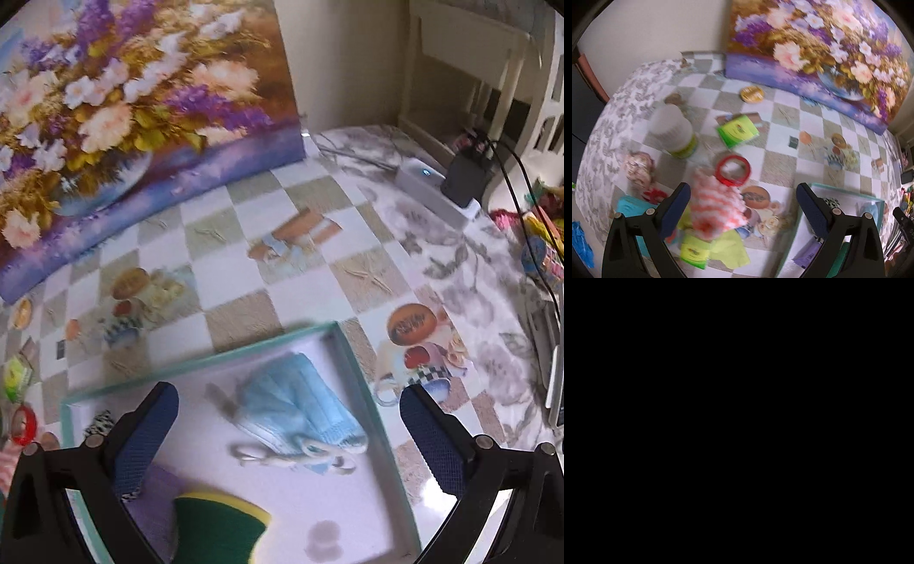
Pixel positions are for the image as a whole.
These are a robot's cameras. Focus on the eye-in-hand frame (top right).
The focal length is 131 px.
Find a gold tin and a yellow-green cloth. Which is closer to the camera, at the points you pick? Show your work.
Gold tin: pixel (751, 94), depth ≈ 27.4 cm
Yellow-green cloth: pixel (730, 248), depth ≈ 16.8 cm
Depths: 16.8 < 27.4
Closer: yellow-green cloth
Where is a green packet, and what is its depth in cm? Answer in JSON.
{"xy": [737, 130], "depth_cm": 23.0}
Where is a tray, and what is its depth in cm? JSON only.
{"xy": [845, 192], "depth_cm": 19.1}
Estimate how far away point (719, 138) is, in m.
0.249
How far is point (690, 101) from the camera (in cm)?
28.3
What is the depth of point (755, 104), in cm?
28.4
